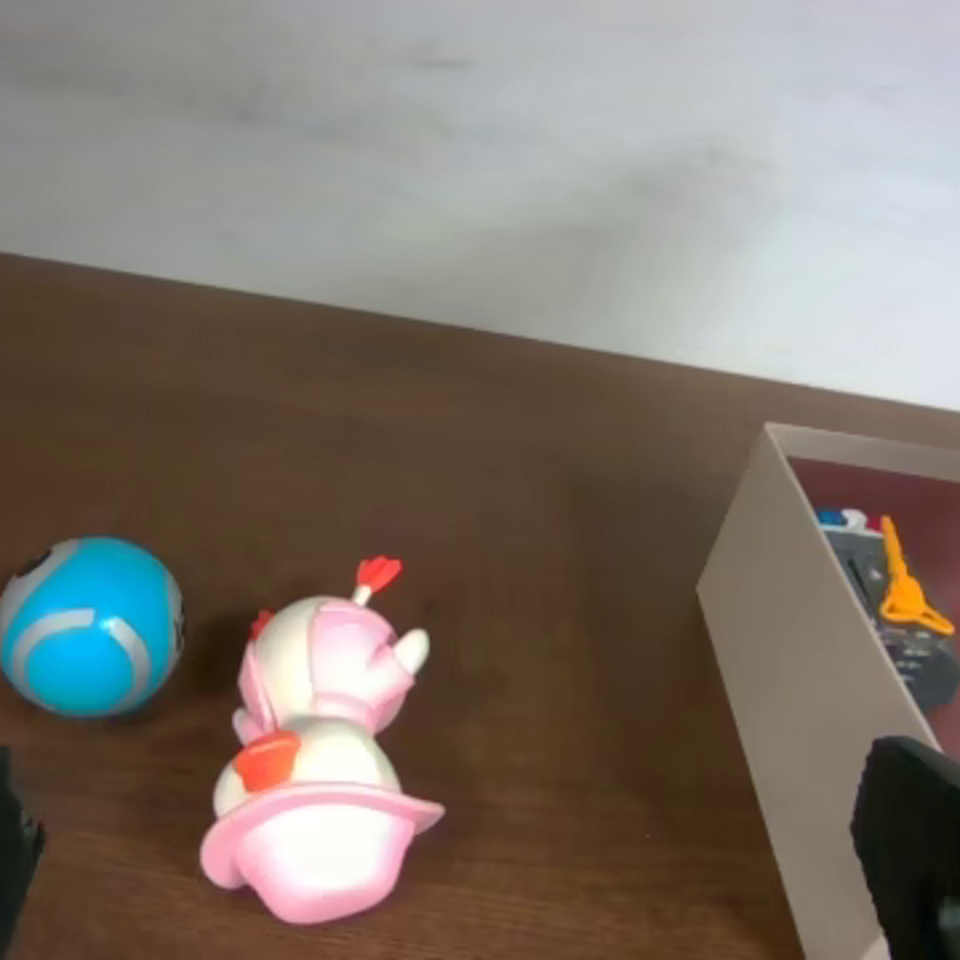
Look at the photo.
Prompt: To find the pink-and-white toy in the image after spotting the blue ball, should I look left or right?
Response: right

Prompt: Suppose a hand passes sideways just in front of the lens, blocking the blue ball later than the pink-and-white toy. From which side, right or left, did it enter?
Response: right

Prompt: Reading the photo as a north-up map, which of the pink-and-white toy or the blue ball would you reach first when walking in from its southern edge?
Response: the pink-and-white toy

